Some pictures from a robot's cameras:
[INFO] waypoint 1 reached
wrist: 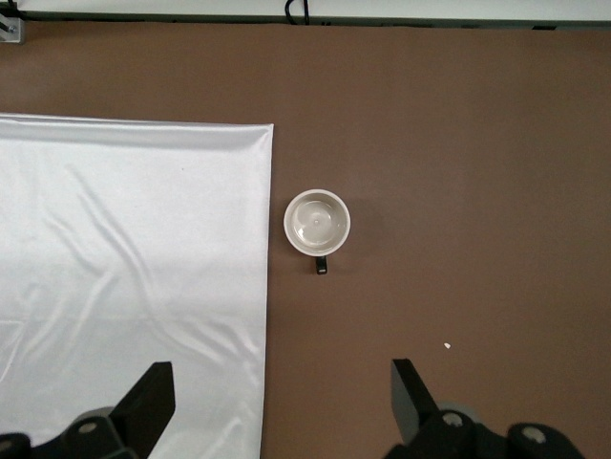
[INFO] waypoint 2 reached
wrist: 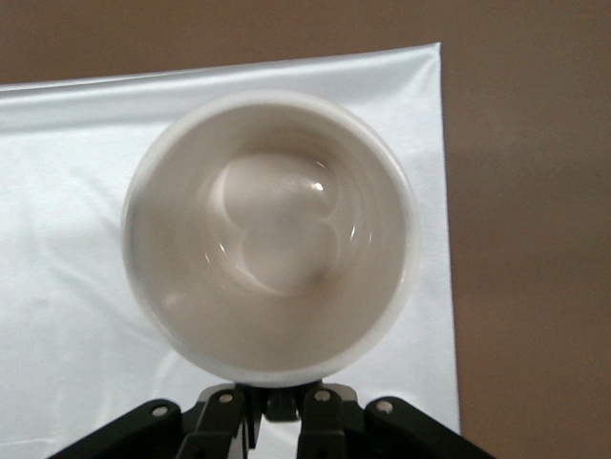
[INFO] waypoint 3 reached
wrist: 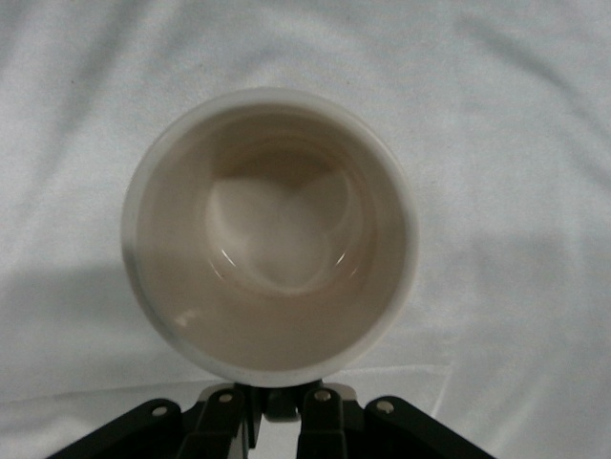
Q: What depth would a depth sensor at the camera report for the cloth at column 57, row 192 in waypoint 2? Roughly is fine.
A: Approximately 345 mm
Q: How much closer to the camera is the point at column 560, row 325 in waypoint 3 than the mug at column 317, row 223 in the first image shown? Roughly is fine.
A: 395 mm
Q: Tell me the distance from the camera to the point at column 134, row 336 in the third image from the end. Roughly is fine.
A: Approximately 616 mm
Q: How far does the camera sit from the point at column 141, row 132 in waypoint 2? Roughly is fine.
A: Approximately 337 mm
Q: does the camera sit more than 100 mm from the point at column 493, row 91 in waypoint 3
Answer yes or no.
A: Yes
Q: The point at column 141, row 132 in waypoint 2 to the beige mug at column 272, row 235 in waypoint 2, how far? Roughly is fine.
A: Approximately 219 mm
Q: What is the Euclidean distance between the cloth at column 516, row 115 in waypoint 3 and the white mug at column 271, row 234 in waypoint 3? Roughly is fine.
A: Approximately 156 mm
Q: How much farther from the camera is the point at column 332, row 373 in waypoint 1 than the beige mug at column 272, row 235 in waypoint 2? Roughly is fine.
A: 418 mm
